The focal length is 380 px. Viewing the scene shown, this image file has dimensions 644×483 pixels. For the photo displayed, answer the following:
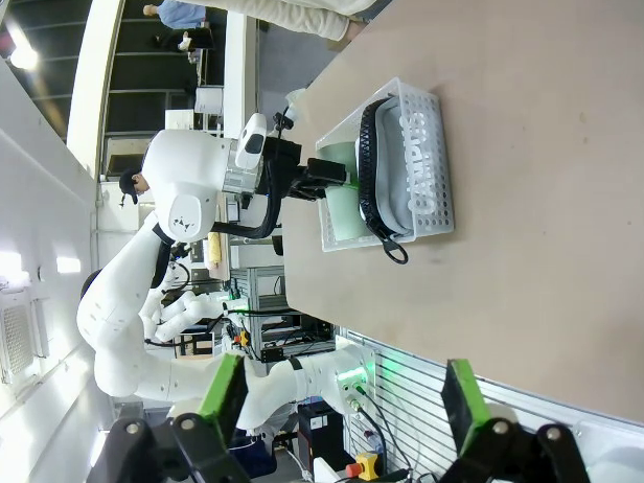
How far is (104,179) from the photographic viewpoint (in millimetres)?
3983

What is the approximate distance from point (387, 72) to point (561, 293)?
0.461 m

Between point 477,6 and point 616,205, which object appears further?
point 477,6

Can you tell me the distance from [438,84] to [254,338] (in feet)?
5.523

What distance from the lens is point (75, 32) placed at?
137.18 inches

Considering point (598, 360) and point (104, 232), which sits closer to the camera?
point (598, 360)

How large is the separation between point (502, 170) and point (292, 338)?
6.256 ft

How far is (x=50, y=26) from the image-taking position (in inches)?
131.08

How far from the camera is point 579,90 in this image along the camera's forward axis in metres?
0.291

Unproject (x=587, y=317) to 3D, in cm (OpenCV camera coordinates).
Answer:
(26.5, 7.3, 31.1)

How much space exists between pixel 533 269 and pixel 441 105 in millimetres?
263

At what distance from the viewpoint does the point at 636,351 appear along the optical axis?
0.828 feet

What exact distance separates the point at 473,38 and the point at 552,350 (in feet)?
1.270

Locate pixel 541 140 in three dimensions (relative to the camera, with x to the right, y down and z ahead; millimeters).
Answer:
(233, -109, 351)

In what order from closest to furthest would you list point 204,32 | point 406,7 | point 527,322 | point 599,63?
point 599,63 → point 527,322 → point 406,7 → point 204,32

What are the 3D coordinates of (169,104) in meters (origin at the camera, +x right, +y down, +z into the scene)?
(-1.806, -1.653, 4.117)

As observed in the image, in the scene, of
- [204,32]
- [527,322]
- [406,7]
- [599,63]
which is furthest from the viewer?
[204,32]

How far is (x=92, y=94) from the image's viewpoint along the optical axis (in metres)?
3.691

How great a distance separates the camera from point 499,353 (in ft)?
1.429

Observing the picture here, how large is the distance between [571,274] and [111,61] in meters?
4.959

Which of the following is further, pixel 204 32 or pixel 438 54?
pixel 204 32

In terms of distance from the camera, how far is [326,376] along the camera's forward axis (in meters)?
0.863

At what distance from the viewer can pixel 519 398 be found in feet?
1.385
